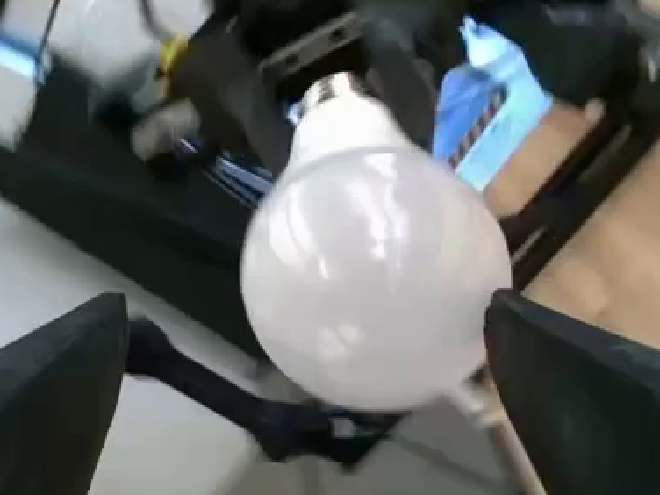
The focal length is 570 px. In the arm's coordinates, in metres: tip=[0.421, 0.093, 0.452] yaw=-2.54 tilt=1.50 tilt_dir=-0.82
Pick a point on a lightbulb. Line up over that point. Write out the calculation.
Lightbulb: pixel (374, 265)
Where the gripper would land: (325, 319)
Gap right in the image ≈ 0.014 m
Gap up in the image ≈ 0.003 m
Image right, in the arm's axes = (cos(yaw), sin(yaw)) = (cos(-2.54), sin(-2.54)) = (-0.824, -0.566)
Image up, in the arm's axes = (-sin(yaw), cos(yaw)) = (0.566, -0.824)
Move = gap right * image right + gap up * image up = 0.014 * (-0.824, -0.566) + 0.003 * (0.566, -0.824) = (-0.010, -0.010) m
New position = tip + move = (0.421, 0.093) + (-0.010, -0.010) = (0.411, 0.083) m
Distance to move = sqrt((-0.010)^2 + (-0.010)^2) = 0.014 m
Already lined up (within 0.02 m)? 0.014 < 0.02, so yes
